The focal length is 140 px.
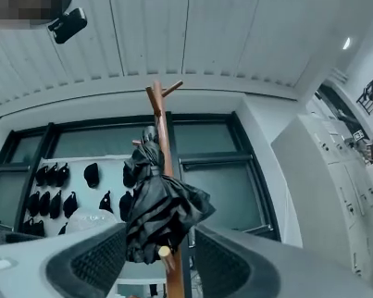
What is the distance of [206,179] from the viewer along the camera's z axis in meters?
1.410

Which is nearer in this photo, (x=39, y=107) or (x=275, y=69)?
(x=39, y=107)

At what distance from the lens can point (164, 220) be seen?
0.637 ft

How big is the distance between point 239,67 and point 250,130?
2.798 feet

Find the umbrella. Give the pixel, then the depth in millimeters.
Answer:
[156, 202], 201 millimeters

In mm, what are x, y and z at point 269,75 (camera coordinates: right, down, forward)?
(1238, -1070, 1862)

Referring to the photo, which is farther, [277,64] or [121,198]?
[277,64]

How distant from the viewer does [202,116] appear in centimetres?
190.2

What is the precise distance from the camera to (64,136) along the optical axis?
4.906 ft

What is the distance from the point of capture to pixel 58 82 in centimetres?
125.0

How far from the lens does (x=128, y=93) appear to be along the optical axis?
146.0 centimetres

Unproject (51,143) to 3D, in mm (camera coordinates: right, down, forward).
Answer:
(-1782, -93, 1342)

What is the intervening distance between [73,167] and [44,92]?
1.188m

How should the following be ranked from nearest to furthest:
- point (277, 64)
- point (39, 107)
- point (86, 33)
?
point (86, 33) → point (39, 107) → point (277, 64)

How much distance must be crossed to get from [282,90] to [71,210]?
3.176 metres

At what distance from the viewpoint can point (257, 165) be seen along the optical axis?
150.3 cm

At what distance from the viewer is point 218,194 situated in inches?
53.24

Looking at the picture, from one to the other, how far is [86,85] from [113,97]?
1.440ft
